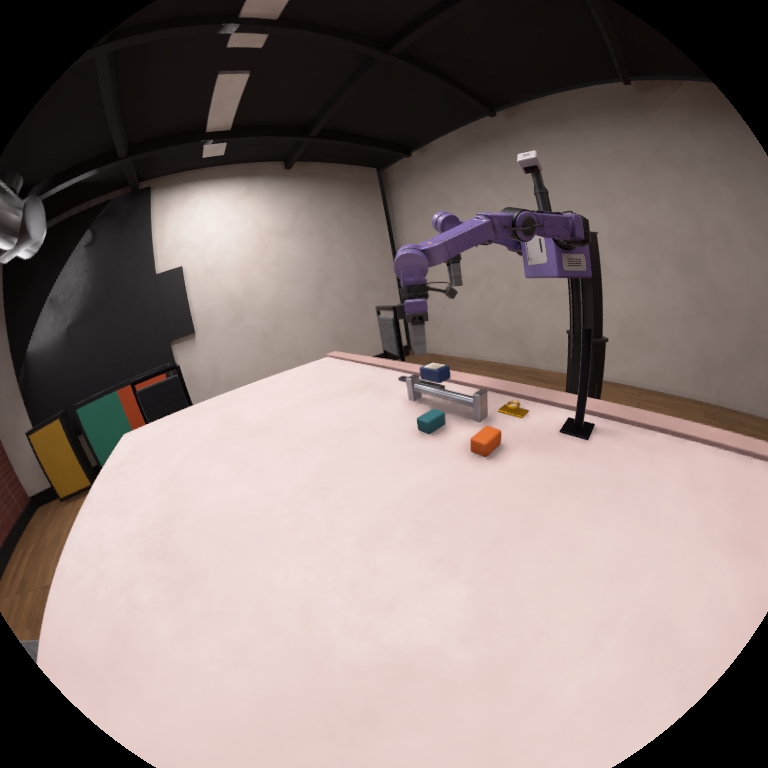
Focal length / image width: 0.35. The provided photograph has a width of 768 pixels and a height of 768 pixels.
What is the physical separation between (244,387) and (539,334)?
9.767 feet

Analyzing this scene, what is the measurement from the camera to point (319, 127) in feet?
6.04

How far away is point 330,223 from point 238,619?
390.6 cm

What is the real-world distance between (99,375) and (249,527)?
10.389ft

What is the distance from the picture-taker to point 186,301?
2284 mm

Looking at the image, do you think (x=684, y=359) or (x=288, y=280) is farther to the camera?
(x=288, y=280)

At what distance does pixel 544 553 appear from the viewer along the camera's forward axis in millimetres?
252

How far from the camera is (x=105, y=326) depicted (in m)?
1.71

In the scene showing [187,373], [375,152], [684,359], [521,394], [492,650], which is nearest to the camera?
[492,650]

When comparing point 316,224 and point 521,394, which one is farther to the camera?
point 316,224

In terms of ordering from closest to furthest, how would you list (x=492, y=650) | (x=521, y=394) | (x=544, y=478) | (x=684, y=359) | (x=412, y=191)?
(x=492, y=650) < (x=544, y=478) < (x=521, y=394) < (x=684, y=359) < (x=412, y=191)

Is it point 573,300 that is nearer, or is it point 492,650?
point 492,650

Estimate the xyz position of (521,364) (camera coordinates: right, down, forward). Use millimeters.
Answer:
(1718, -244, 3059)

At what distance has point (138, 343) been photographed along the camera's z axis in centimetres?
200.7

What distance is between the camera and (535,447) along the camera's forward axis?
1.508 ft

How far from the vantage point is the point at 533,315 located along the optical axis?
2709 mm

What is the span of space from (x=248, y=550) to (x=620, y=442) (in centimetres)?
70.8

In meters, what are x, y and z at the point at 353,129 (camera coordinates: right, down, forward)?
(-0.358, -2.991, 2.144)

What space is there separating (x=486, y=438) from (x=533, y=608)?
0.32 meters

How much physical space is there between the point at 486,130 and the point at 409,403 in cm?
354.5

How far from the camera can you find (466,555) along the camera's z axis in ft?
0.94

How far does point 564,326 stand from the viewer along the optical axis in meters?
2.44

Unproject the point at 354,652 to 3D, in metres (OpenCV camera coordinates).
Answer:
(-0.031, 0.283, 0.181)
